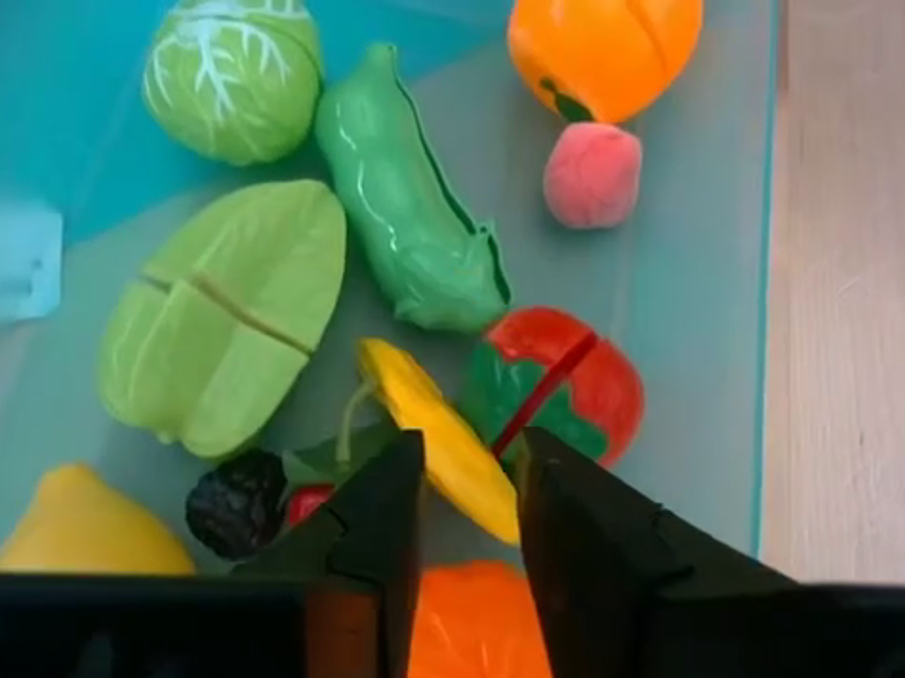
Operator: After rotating the image 180 degrees, does the pea pod appear to the left of the cabbage?
Robot: Yes
Operator: In which direction, leftward or rightward from the camera, would a sideways sweep of the cabbage bring it into contact with the tomato near 564,383?
Robot: Rightward
Operator: If this camera image were flipped horizontally once, which side of the pea pod would the tomato near 564,383 be on: right or left?
Robot: Left
